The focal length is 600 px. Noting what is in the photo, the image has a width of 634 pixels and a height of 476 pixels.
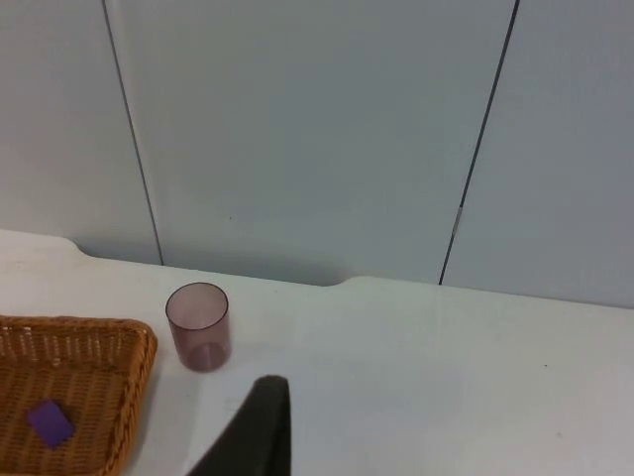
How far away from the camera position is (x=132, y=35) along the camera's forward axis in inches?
24.83

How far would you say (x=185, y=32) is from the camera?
61.8cm

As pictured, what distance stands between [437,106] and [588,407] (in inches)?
15.50

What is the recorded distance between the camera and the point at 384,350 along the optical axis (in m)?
0.76

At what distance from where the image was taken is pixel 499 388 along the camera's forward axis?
0.73m

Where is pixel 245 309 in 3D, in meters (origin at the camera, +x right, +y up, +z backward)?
(-0.093, -0.072, -0.795)

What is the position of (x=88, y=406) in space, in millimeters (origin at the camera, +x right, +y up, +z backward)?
(-251, -167, -673)

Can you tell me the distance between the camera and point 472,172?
69.4 centimetres

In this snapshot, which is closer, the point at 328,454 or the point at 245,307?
the point at 328,454

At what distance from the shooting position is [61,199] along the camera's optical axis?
82.5 cm

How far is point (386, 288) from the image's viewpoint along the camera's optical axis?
838mm

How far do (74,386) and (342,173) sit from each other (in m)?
0.39

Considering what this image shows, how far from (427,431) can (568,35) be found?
431 mm

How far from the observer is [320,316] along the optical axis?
79.3cm

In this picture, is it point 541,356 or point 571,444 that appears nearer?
point 571,444

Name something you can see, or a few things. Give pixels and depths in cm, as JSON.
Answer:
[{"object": "block", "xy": [50, 423], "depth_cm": 63.3}, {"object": "translucent purple cup", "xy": [198, 328], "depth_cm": 63.9}]

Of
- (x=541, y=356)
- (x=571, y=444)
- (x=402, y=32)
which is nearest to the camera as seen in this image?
(x=402, y=32)

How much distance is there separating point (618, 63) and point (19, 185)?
72.9 cm
